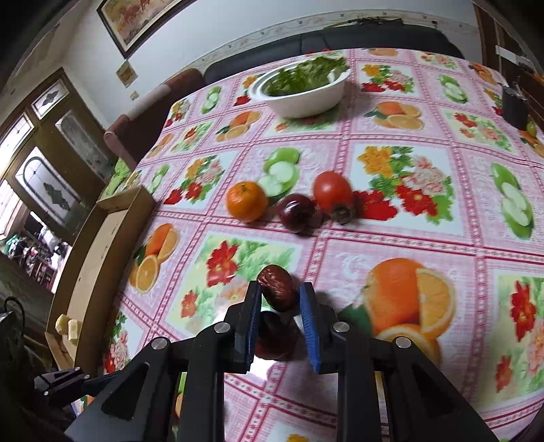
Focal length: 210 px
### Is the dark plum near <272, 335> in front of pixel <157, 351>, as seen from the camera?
nope

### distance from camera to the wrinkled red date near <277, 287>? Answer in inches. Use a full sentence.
Looking through the camera, the wrinkled red date near <277, 287> is about 4.7 in away.

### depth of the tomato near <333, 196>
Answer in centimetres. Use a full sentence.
The tomato near <333, 196> appears at a camera distance of 13.6 cm.

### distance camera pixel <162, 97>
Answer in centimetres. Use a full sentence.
From the lens, pixel <162, 97> is about 109.8 cm away.

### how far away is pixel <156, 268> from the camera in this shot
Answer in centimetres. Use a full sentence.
The z-distance from the camera to pixel <156, 268> is 19.6 cm.

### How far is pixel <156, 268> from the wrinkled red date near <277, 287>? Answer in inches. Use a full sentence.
The vector from pixel <156, 268> to the wrinkled red date near <277, 287> has a length of 5.9 in.

